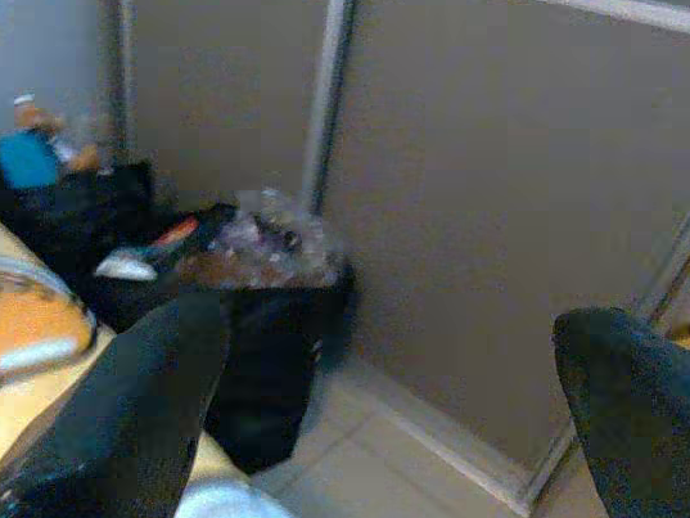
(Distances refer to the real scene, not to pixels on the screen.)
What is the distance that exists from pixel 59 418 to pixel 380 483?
3.188 ft

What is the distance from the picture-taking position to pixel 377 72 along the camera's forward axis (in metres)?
0.885

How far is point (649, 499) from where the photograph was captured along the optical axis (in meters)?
0.071

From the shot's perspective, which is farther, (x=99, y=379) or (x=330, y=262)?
(x=330, y=262)

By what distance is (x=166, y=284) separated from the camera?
841mm

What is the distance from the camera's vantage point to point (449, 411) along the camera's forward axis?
1.012m

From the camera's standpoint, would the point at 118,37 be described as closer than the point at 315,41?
No

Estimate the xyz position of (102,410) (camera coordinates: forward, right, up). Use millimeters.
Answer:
(63, -29, -18)

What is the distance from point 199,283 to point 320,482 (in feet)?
1.346

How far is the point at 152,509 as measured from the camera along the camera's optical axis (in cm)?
6.9

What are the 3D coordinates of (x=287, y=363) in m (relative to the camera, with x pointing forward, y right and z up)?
(0.910, -0.100, -0.181)

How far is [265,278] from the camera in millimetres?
893

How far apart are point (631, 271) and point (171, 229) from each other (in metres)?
0.781

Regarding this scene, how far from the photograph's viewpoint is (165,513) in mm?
74

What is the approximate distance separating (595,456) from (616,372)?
16 mm

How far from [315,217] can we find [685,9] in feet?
2.120

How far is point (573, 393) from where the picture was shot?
9.4 centimetres

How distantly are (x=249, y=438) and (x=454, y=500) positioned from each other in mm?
394

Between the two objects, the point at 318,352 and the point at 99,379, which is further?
the point at 318,352

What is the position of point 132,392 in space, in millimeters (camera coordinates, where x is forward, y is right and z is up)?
(66, -27, -17)

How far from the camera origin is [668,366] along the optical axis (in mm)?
73

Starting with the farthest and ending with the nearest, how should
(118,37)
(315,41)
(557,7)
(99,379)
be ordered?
(118,37), (315,41), (557,7), (99,379)

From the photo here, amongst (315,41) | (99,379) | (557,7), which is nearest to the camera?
(99,379)
